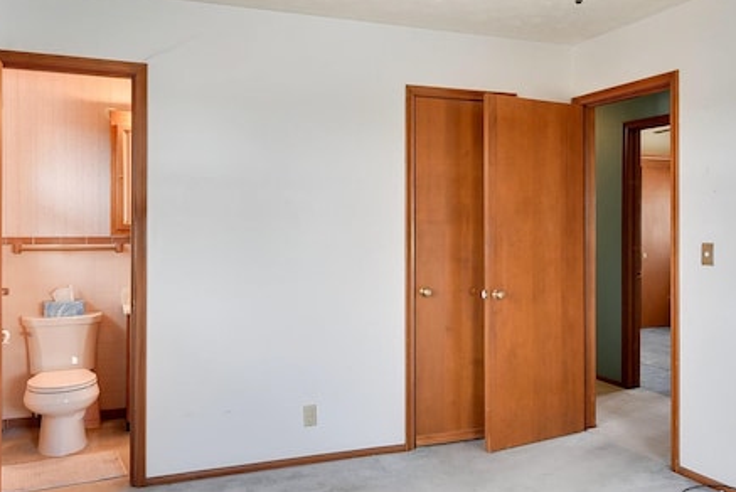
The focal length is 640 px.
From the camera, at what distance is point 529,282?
12.0 feet

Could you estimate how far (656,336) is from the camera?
715cm

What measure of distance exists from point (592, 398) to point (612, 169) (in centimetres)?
194

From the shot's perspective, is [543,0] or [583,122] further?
[583,122]

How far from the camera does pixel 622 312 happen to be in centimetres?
488

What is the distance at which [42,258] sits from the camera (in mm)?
4189

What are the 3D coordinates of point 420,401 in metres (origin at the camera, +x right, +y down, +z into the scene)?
(0.31, 0.90, 3.75)

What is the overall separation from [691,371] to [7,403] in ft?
13.1

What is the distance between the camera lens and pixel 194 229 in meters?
3.26

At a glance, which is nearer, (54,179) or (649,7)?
(649,7)

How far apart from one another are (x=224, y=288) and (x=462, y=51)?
1.94 meters

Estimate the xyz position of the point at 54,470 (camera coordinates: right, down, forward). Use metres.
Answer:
(-1.62, 1.16, 3.47)

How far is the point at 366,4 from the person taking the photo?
10.6ft

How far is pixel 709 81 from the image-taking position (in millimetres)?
3011

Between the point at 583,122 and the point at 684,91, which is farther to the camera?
the point at 583,122

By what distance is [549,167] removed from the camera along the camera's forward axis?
372 centimetres

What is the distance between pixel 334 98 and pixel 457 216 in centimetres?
101

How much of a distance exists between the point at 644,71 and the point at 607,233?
182cm

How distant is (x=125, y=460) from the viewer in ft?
11.8

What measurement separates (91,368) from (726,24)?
13.5 feet

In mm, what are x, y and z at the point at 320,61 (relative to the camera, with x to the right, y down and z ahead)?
(-255, -1010, 3448)
